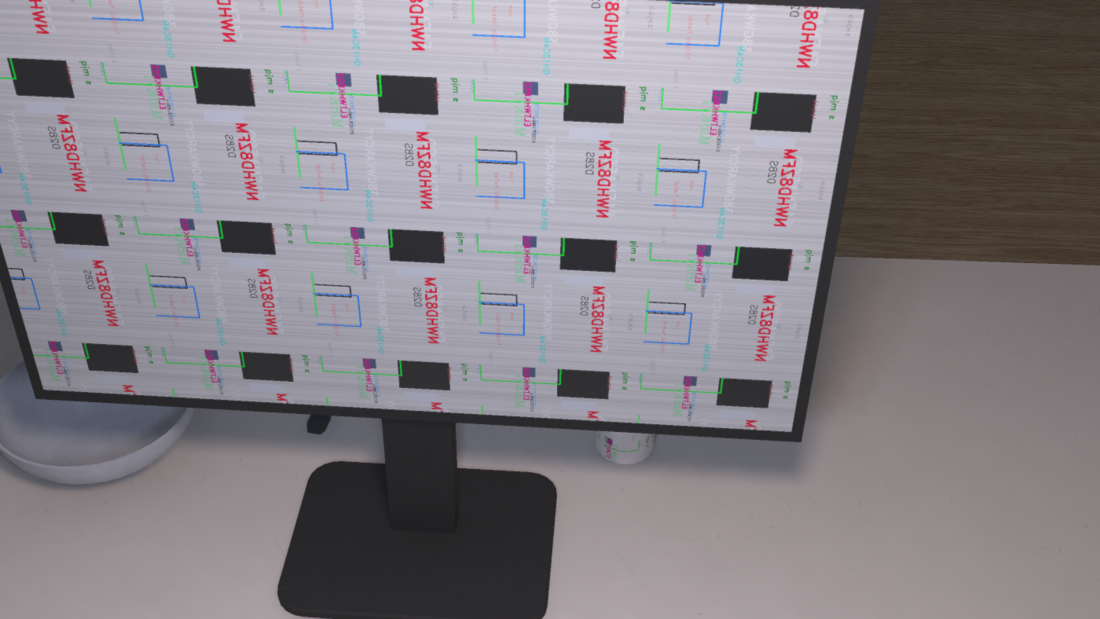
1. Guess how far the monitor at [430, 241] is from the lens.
94.6 cm or so.
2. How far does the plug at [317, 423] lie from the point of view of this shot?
Looks like 125.3 cm.
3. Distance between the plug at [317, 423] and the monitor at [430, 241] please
approx 36.7 cm
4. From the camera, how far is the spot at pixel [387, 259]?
95.9 cm or so.
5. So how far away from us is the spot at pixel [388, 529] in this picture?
115.0 cm or so.
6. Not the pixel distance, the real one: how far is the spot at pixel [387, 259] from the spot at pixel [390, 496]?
~25.3 cm
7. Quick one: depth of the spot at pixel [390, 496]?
The spot at pixel [390, 496] sits about 112.5 cm away.
